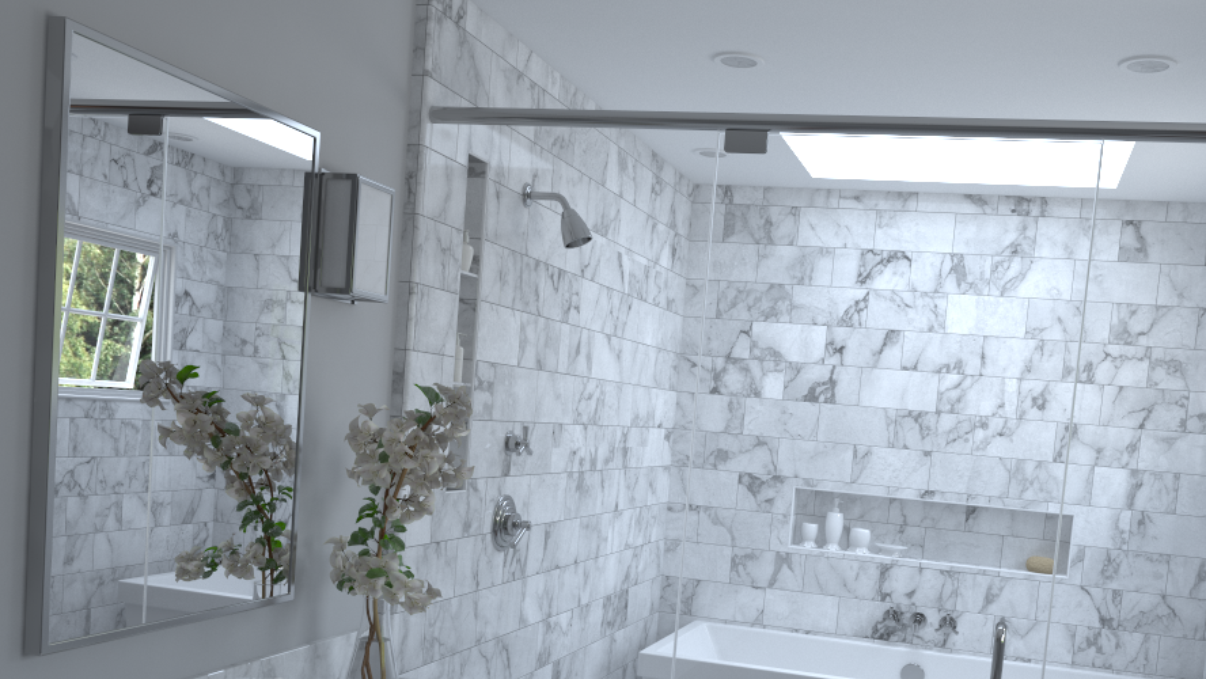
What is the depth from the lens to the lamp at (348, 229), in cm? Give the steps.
Opposite edges: (356, 174), (348, 301)
True size across the view ~ 27.7 cm
Apparent size = sqrt((356 - 348)**2 + (301 - 174)**2) = 127 px
Focal length ~ 1200 px
Depth = focal length * true size / apparent size = 1200 * 27.7 / 127 = 261.7 cm
